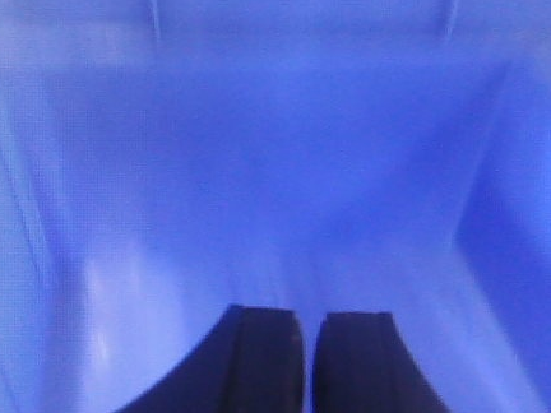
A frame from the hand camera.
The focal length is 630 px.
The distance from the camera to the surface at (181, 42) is 376 mm.
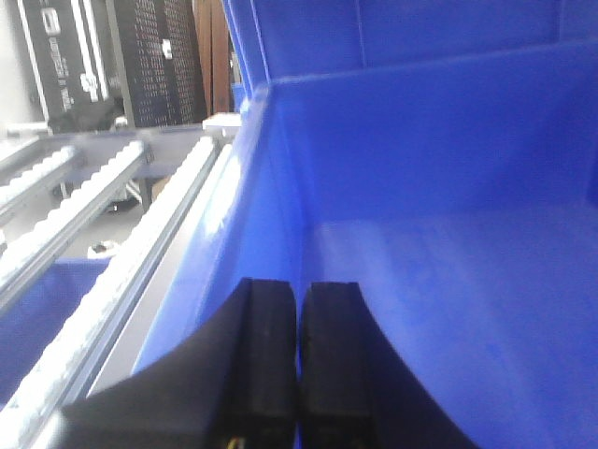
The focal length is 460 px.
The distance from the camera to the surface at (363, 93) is 444 mm.
